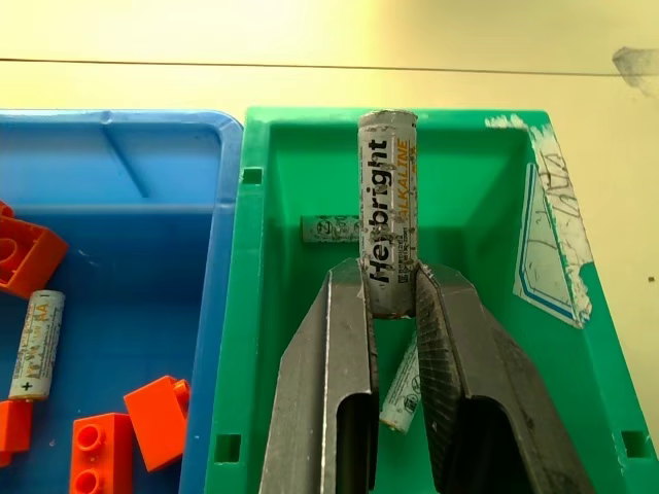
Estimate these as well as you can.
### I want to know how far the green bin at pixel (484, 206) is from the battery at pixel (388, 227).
0.118 m.

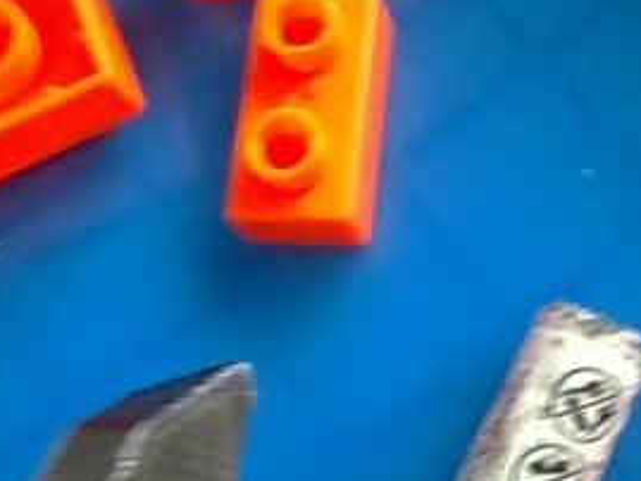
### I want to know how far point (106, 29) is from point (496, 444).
0.078 m.

